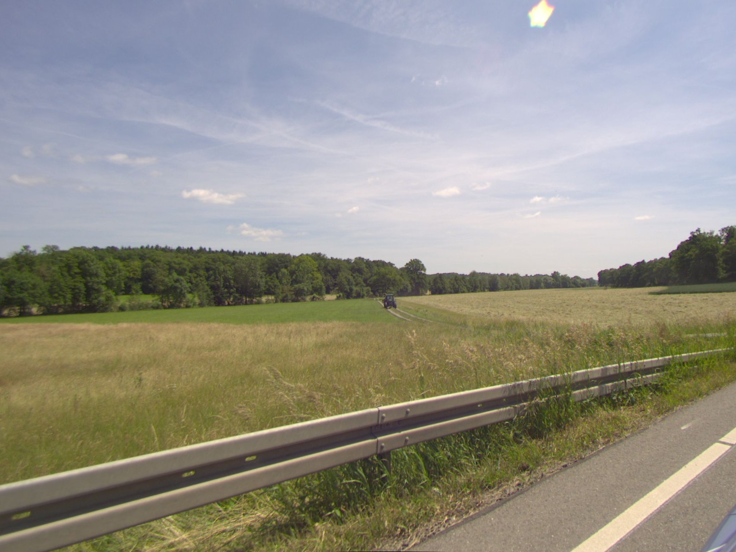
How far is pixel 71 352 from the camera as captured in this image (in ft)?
94.6

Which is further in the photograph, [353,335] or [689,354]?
[353,335]

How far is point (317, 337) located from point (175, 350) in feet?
27.2

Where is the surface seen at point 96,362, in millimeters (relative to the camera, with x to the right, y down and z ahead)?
(-14069, 4364, 24550)

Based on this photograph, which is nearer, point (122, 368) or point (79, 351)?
point (122, 368)

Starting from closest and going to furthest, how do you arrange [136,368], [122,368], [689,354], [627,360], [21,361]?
1. [689,354]
2. [627,360]
3. [136,368]
4. [122,368]
5. [21,361]

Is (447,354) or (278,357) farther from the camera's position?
(278,357)

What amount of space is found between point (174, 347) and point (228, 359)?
6.72 metres

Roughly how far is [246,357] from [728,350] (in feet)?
67.2

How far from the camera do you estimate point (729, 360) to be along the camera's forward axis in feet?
22.5

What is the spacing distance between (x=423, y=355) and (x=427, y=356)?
1235mm

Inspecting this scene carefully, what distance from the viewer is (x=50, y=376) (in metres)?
19.3

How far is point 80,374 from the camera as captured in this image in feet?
71.9

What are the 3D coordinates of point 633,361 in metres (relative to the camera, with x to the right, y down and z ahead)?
(7.07, 2.20, 11.82)

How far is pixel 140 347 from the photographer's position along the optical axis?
31.0 m

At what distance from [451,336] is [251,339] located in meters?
14.0

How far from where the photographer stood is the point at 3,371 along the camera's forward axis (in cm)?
2138

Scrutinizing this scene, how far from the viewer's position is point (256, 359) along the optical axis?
908 inches

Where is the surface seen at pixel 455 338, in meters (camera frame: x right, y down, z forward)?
(5.50, 3.79, 28.45)

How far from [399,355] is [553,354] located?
7.57 metres

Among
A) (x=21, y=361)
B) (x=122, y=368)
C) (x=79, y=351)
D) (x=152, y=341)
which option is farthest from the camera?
(x=152, y=341)

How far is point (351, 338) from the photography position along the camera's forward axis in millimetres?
29431

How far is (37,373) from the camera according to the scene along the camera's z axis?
21216 millimetres
